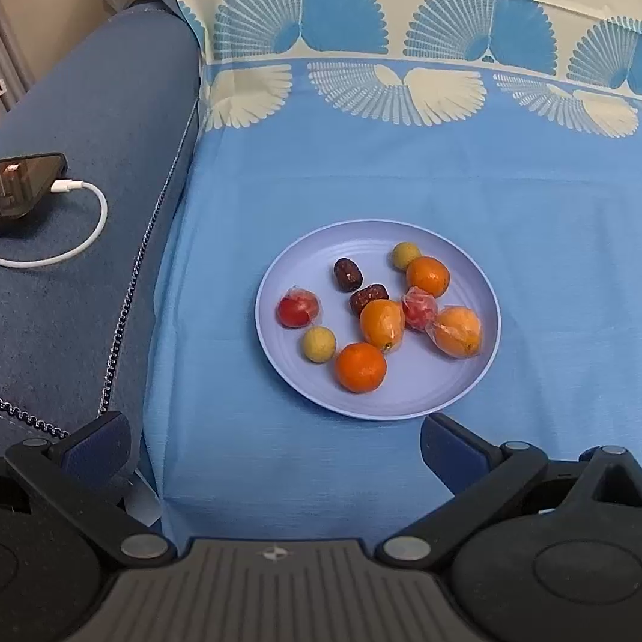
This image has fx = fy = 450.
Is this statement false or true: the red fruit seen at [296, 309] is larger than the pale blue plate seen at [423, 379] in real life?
false
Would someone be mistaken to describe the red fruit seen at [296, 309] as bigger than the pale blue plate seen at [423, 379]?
yes
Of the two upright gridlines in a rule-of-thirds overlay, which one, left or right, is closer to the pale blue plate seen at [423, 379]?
right
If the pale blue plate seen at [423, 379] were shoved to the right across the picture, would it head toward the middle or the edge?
the edge
